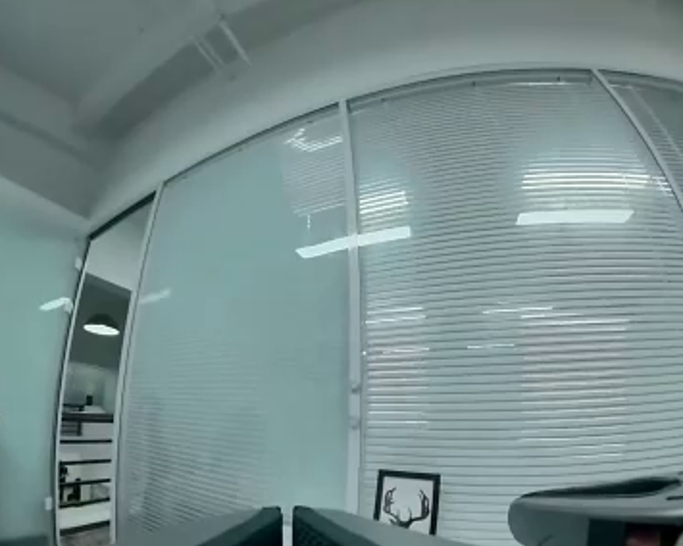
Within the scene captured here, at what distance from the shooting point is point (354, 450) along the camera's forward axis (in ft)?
2.171

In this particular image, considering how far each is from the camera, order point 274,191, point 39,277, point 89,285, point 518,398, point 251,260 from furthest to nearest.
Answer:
point 89,285
point 39,277
point 274,191
point 251,260
point 518,398

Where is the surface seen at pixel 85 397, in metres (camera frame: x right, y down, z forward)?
(-1.789, 0.765, 1.413)

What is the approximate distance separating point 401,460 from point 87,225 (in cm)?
255.6

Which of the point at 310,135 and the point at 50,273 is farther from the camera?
the point at 50,273

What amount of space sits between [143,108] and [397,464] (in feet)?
9.705

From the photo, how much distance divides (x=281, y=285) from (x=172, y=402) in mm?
630

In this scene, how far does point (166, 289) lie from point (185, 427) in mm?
637

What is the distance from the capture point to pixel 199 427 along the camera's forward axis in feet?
2.719

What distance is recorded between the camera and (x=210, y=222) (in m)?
1.237

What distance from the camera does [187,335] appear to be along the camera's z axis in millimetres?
1015

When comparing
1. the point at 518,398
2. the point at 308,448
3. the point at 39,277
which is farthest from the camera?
the point at 39,277

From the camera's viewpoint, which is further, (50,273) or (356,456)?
(50,273)

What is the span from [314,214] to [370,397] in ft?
2.120

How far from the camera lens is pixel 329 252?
96.1cm

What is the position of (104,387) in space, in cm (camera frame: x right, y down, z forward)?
(-166.7, 71.8, 151.0)

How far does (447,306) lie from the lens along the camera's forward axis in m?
0.781

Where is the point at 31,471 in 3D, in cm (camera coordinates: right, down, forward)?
(-195.5, 111.9, 88.7)

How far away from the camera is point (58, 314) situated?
144.1cm

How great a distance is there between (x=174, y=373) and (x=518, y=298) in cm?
118.5

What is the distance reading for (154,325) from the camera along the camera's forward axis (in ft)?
3.618

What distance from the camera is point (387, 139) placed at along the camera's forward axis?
110.4 cm

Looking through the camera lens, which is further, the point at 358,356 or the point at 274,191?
the point at 274,191
